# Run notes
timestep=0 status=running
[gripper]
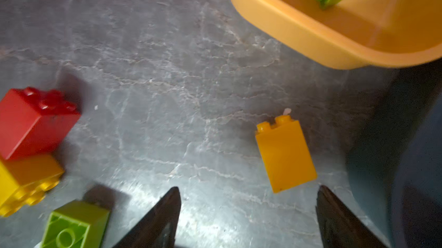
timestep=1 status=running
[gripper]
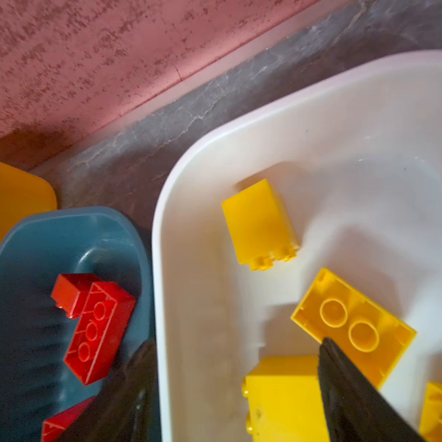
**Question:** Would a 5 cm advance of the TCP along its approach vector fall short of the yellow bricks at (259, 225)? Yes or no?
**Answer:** Yes

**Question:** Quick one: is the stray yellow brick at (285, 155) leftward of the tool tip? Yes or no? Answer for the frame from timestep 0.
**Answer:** No

